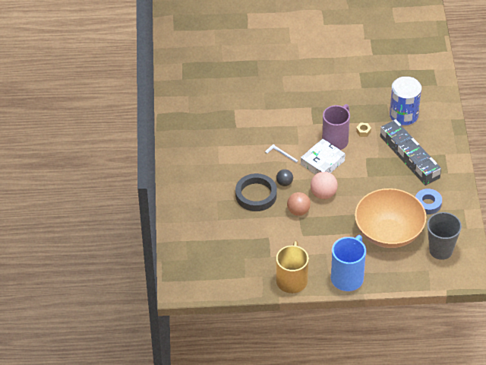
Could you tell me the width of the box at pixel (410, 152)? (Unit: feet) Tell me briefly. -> The box at pixel (410, 152) measures 0.2 feet across.
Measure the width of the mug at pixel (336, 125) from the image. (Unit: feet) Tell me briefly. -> The estimated width of the mug at pixel (336, 125) is 0.2 feet.
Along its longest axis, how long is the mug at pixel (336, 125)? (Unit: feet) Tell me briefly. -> Along its longest axis, the mug at pixel (336, 125) measures 0.3 feet.
